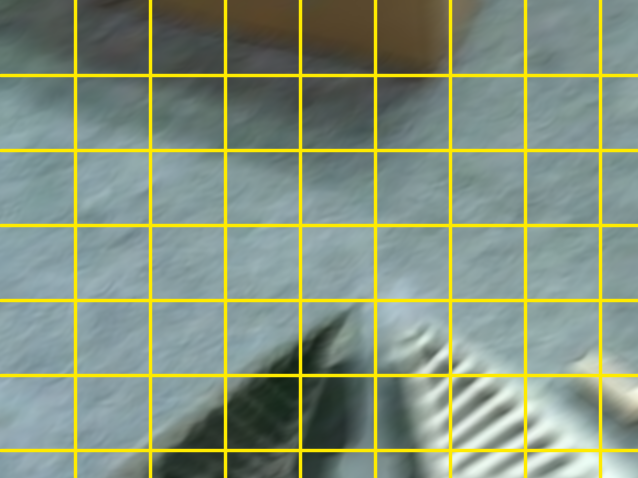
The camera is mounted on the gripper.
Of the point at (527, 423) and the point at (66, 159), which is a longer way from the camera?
point at (66, 159)
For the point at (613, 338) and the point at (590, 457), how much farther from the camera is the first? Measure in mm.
98
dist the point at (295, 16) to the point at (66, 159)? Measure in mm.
76
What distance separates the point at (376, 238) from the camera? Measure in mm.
220
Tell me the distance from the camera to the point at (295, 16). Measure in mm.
246
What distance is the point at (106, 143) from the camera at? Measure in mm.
252
